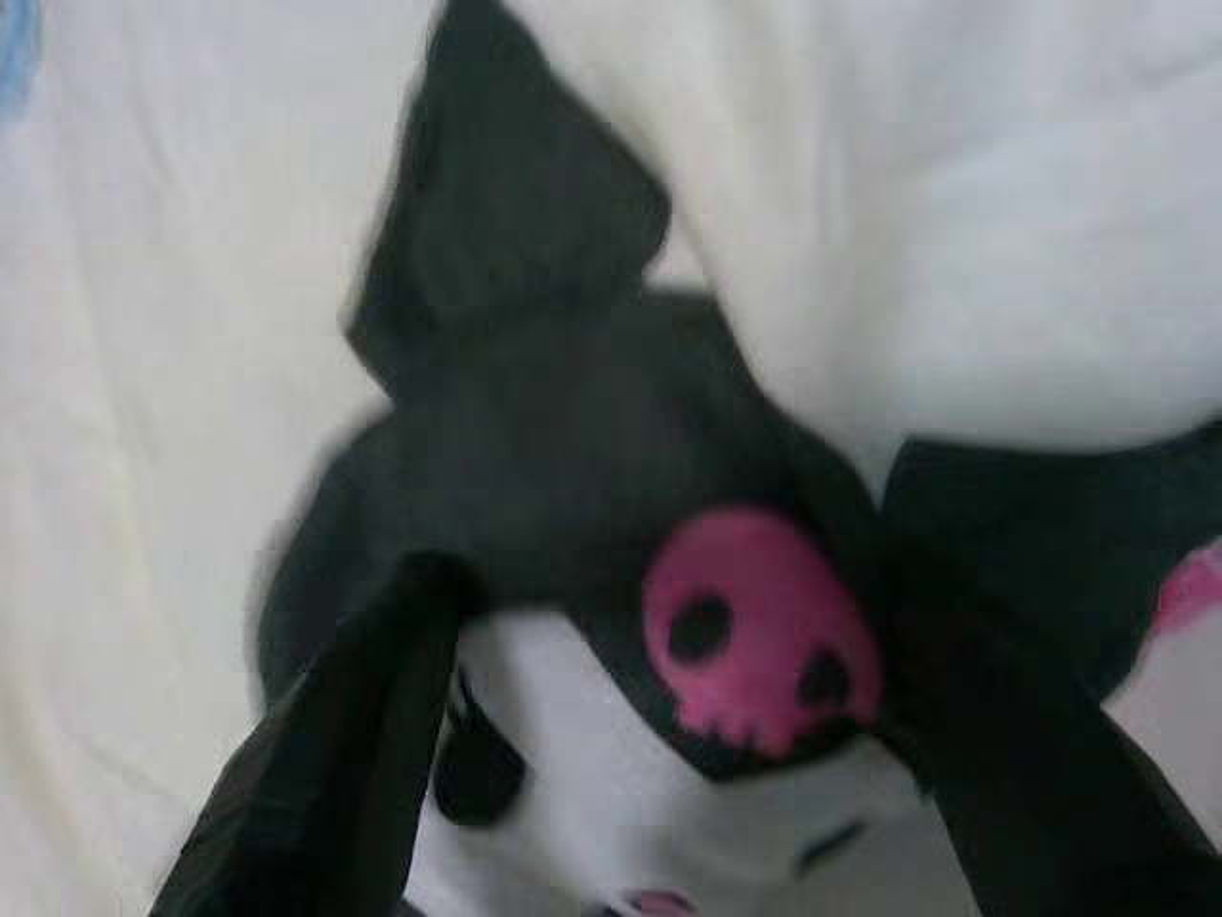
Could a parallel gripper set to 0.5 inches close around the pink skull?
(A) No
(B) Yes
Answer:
(A) No
